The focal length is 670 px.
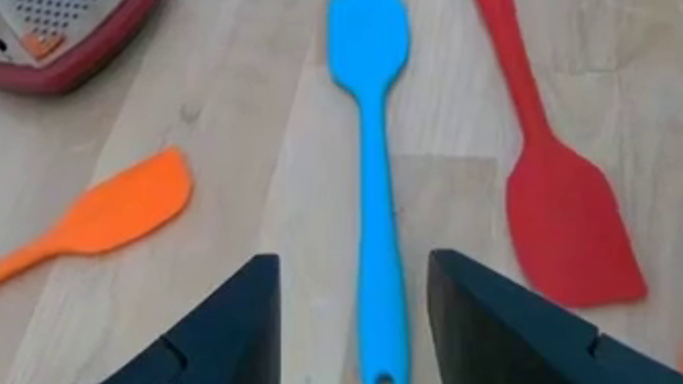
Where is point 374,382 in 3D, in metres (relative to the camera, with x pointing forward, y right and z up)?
(0.233, 0.011, -0.065)

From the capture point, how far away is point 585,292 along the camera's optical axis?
24.1 centimetres

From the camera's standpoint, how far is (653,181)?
0.26 metres

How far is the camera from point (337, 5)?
339mm

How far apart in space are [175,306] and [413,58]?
0.512 feet

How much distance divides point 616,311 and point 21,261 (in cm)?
24.7

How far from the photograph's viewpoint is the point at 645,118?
0.895 feet

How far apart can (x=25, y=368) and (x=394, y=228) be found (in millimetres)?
164

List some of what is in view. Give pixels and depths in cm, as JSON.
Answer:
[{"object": "blue spatula", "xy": [372, 194], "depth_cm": 27.4}]

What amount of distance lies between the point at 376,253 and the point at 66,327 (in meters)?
0.14

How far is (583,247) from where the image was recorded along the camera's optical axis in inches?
9.79

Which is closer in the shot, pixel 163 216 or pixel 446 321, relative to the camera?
pixel 446 321

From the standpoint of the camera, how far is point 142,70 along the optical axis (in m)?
0.35

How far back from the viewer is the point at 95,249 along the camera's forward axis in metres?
0.29

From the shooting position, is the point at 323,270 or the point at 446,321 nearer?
the point at 446,321

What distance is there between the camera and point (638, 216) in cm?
25.3

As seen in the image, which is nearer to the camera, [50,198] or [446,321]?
[446,321]

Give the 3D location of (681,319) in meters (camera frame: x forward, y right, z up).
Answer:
(0.231, 0.112, -0.042)
